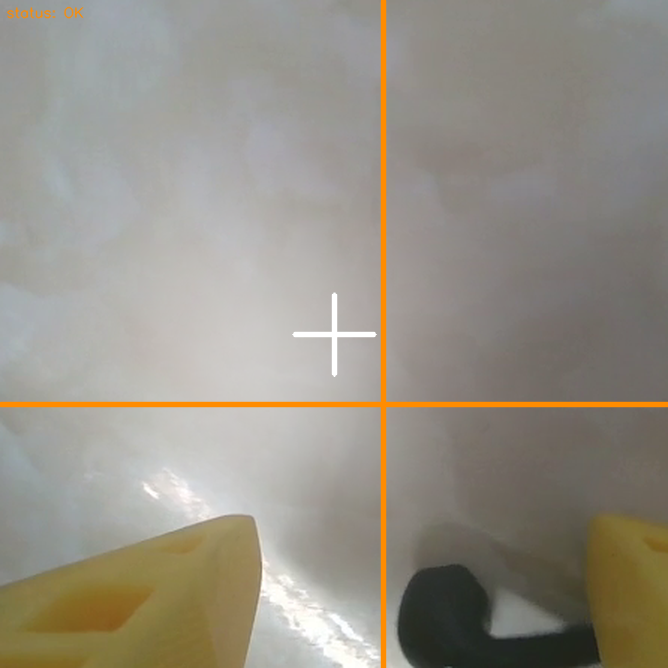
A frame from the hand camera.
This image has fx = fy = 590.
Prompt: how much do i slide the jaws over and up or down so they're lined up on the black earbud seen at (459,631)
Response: right 5 mm, then down 9 mm

